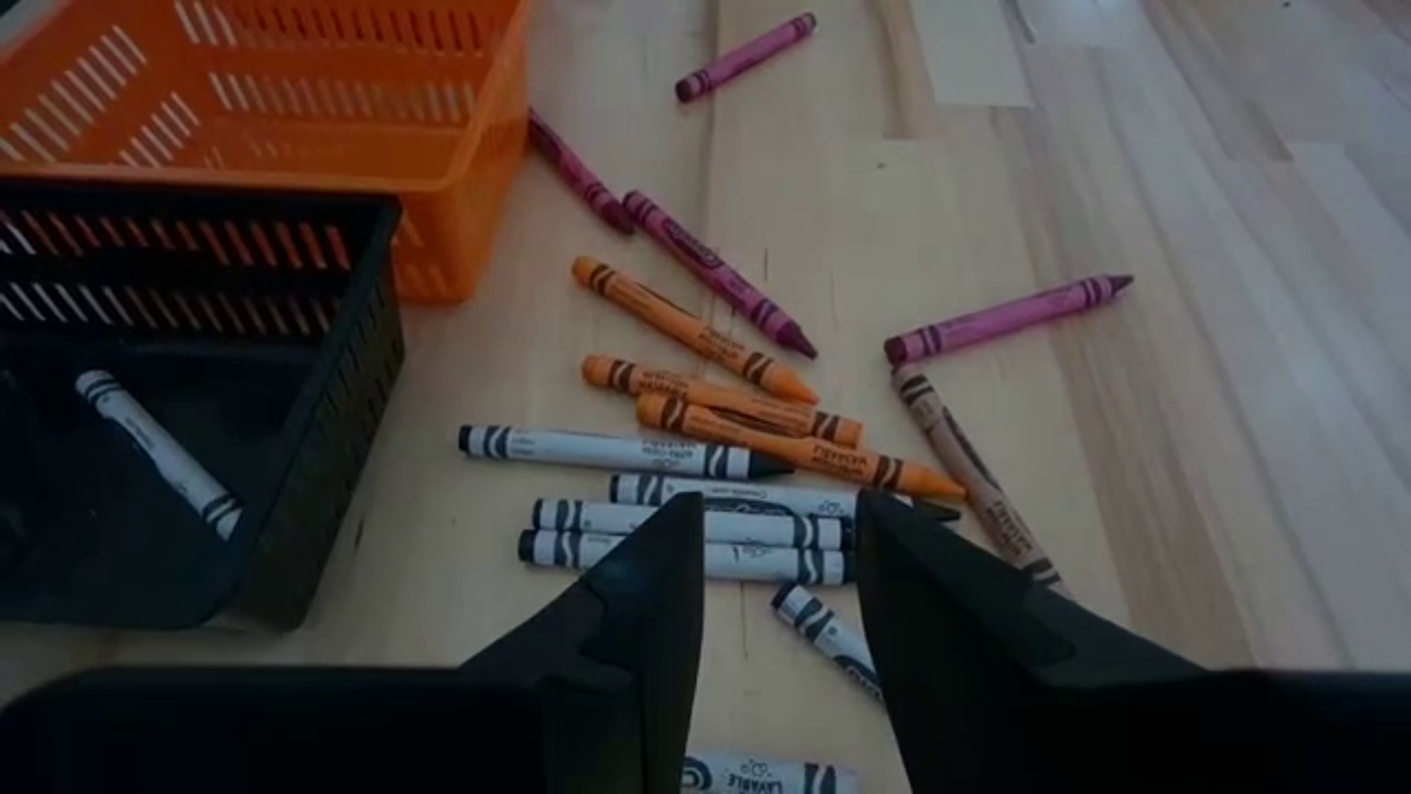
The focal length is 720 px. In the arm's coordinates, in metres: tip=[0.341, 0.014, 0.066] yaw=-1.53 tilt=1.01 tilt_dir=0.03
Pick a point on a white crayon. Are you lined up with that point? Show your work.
White crayon: pixel (188, 477)
Going straight down, the gripper lands at: (752, 670)
Offset right in the image ≈ -0.147 m
Offset up in the image ≈ 0.045 m
Image right, in the arm's axes = (cos(yaw), sin(yaw)) = (cos(-1.53), sin(-1.53)) = (0.041, -0.999)
Image up, in the arm's axes = (-sin(yaw), cos(yaw)) = (0.999, 0.041)
Move = offset right × image right + offset up × image up = -0.147 × (0.041, -0.999) + 0.045 × (0.999, 0.041) = (0.039, 0.149) m
Target = tip + move = (0.341, 0.014) + (0.039, 0.149) = (0.380, 0.163) m
Distance to move = √(0.039² + 0.149²) = 0.154 m
Lined up (within 0.02 m)? 0.154 ≥ 0.02, so no
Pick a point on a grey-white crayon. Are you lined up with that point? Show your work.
Grey-white crayon: pixel (561, 514)
Going straight down, the gripper lands at: (752, 670)
Offset right in the image ≈ -0.049 m
Offset up in the image ≈ 0.037 m
Image right, in the arm's axes = (cos(yaw), sin(yaw)) = (cos(-1.53), sin(-1.53)) = (0.041, -0.999)
Image up, in the arm's axes = (-sin(yaw), cos(yaw)) = (0.999, 0.041)
Move = offset right × image right + offset up × image up = -0.049 × (0.041, -0.999) + 0.037 × (0.999, 0.041) = (0.035, 0.050) m
Target = tip + move = (0.341, 0.014) + (0.035, 0.050) = (0.376, 0.064) m
Distance to move = √(0.035² + 0.050²) = 0.061 m
Lined up (within 0.02 m)? 0.061 ≥ 0.02, so no
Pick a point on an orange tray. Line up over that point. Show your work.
Orange tray: pixel (287, 95)
Going straight down, the gripper lands at: (752, 670)
Offset right in the image ≈ -0.176 m
Offset up in the image ≈ 0.208 m
Image right, in the arm's axes = (cos(yaw), sin(yaw)) = (cos(-1.53), sin(-1.53)) = (0.041, -0.999)
Image up, in the arm's axes = (-sin(yaw), cos(yaw)) = (0.999, 0.041)
Move = offset right × image right + offset up × image up = -0.176 × (0.041, -0.999) + 0.208 × (0.999, 0.041) = (0.201, 0.184) m
Target = tip + move = (0.341, 0.014) + (0.201, 0.184) = (0.542, 0.198) m
Distance to move = √(0.201² + 0.184²) = 0.273 m
Already lined up (within 0.02 m)? 0.273 ≥ 0.02, so no
